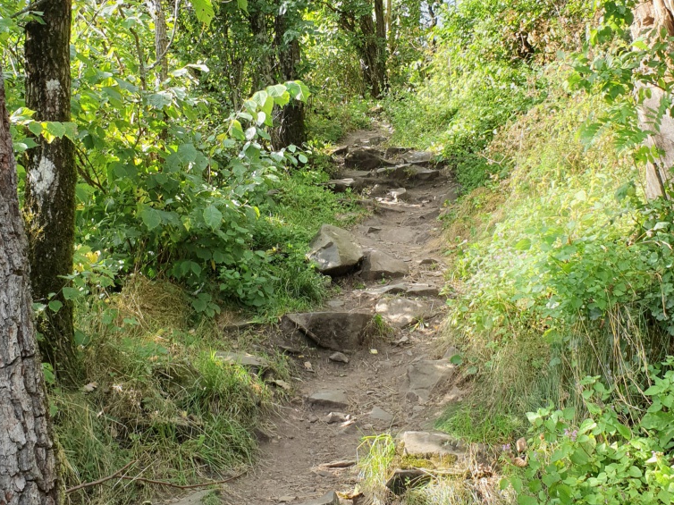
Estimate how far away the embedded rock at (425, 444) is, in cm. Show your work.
Endpoints: (398, 443), (460, 446)
True size: about 34.6 cm
Apparent size = sqrt((460 - 398)^2 + (446 - 443)^2) = 62 px
Focal length: about 720 px
Distance from the camera = focal length * true size / apparent size = 720 * 34.6 / 62 = 401.8 cm
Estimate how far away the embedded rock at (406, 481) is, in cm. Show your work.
Endpoints: (387, 488), (424, 469)
True size: about 22.1 cm
Apparent size = sqrt((424 - 387)^2 + (488 - 469)^2) = 42 px
Distance from the camera = focal length * true size / apparent size = 720 * 22.1 / 42 = 378.9 cm
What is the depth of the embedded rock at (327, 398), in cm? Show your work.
Endpoints: (307, 395), (347, 399)
True size: about 28.1 cm
Apparent size = sqrt((347 - 307)^2 + (399 - 395)^2) = 40 px
Distance from the camera = focal length * true size / apparent size = 720 * 28.1 / 40 = 505.8 cm
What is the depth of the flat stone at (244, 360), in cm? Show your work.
Endpoints: (215, 353), (267, 366)
True size: about 37.4 cm
Apparent size = sqrt((267 - 215)^2 + (366 - 353)^2) = 54 px
Distance from the camera = focal length * true size / apparent size = 720 * 37.4 / 54 = 498.7 cm
